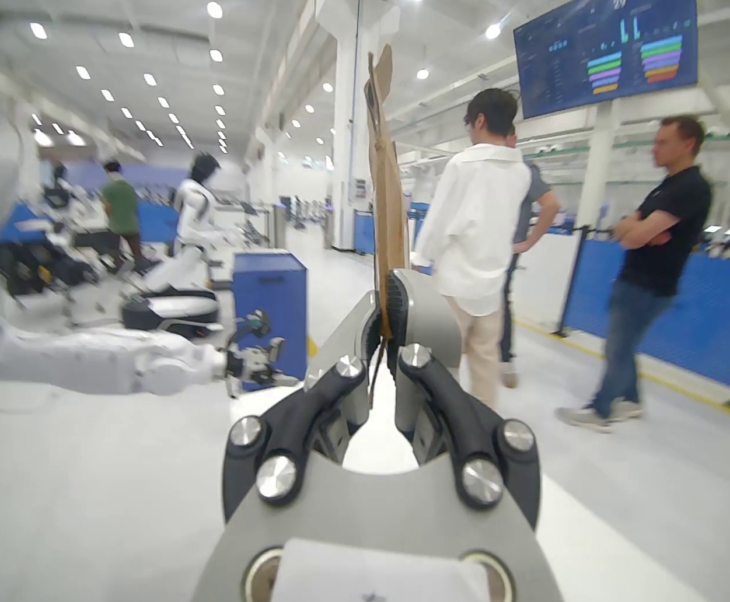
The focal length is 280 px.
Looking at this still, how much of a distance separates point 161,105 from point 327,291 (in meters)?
5.642

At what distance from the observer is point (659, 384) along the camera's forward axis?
86.54 inches

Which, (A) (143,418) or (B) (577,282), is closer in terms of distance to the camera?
(A) (143,418)

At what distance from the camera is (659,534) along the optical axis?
1.056 m

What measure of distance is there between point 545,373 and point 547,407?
0.538 metres

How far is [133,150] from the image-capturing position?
5713 millimetres

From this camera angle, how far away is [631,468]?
140.4 cm

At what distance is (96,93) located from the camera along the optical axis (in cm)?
489.1

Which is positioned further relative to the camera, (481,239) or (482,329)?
(482,329)

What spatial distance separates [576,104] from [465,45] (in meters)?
2.295

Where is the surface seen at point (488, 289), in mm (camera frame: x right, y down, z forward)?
(580, -61, 1278)

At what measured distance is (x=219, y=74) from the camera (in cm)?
496.5

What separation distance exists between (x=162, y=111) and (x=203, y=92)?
3.436 ft

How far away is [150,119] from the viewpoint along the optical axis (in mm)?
5632

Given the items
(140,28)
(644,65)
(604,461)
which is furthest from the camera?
(140,28)

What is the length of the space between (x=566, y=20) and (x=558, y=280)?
268.4 cm

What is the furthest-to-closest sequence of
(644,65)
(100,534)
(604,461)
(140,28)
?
(140,28)
(644,65)
(604,461)
(100,534)

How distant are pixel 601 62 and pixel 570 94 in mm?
375

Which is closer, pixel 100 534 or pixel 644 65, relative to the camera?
pixel 100 534

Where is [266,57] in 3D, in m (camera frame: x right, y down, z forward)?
(-1.747, -4.362, 4.628)

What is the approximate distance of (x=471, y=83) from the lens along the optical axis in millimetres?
4437

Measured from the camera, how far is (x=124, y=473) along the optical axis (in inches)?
45.30

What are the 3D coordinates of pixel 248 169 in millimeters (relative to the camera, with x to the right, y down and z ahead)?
(-2744, -3152, 6471)
